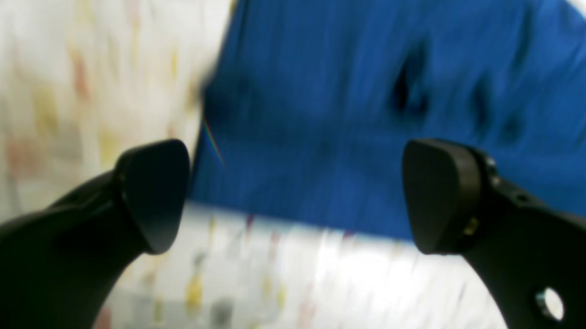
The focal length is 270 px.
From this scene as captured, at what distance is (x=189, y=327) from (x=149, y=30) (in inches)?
7.21

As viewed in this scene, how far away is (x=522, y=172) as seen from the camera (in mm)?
251

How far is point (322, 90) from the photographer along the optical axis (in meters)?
0.197

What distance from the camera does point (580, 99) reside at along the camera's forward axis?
29.7 centimetres

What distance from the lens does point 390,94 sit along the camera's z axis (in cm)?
21.7

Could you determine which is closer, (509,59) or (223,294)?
(223,294)

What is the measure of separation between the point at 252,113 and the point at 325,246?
0.105 m

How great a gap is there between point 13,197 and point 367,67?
0.773 feet

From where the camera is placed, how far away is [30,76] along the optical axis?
0.147 meters

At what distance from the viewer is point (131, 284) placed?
15.8 cm

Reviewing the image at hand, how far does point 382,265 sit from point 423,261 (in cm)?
3.6

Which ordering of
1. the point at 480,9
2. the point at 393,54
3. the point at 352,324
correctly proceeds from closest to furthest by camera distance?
1. the point at 352,324
2. the point at 393,54
3. the point at 480,9

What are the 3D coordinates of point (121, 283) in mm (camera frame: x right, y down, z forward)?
(-100, 69, 157)

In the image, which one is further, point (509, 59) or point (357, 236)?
point (509, 59)

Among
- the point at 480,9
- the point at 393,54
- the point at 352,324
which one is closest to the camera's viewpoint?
the point at 352,324

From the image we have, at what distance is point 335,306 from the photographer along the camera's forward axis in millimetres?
189

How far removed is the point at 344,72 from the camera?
0.205 meters

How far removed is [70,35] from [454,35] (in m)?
0.290

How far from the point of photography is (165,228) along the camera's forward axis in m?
0.082

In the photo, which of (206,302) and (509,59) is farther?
(509,59)

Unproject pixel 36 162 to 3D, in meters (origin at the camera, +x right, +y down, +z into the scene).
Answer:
(-0.137, -0.001, 0.146)

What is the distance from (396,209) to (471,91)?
133 mm

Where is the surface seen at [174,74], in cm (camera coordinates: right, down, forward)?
(-7.3, -5.6, 17.0)
